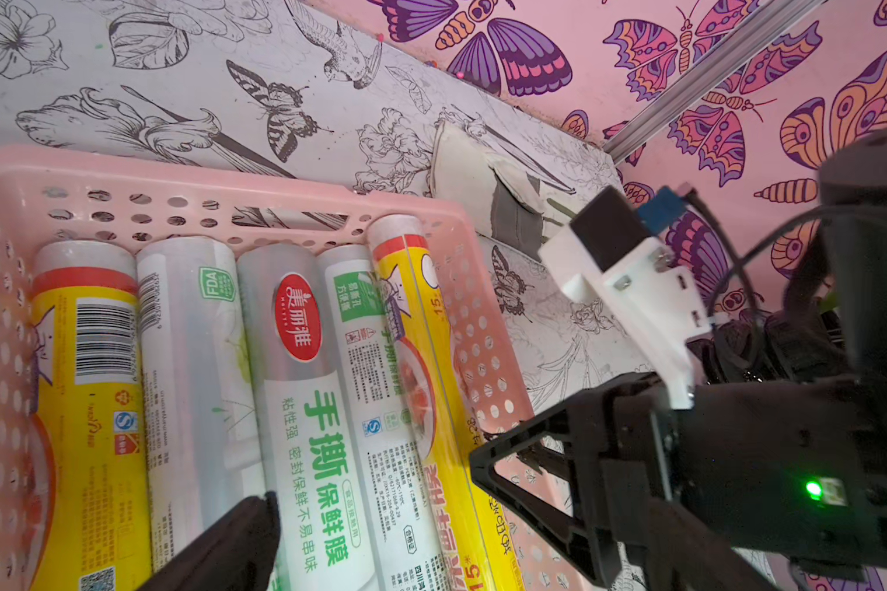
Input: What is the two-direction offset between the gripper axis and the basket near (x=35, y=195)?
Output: Left: 185 millimeters, up: 49 millimeters.
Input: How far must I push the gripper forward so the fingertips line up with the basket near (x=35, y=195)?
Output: 108 millimeters.
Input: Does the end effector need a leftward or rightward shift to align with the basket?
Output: Left.
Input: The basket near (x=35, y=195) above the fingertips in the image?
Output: Yes.
